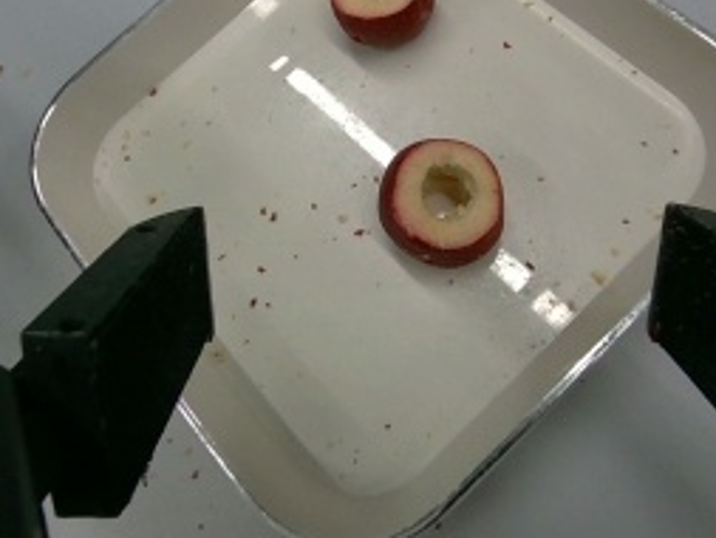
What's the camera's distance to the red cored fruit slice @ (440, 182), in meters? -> 0.151 meters
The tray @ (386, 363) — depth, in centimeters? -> 15.1 centimeters
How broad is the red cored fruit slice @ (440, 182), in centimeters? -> 2.8 centimeters
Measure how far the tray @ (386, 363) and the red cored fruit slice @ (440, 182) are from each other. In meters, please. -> 0.046 meters
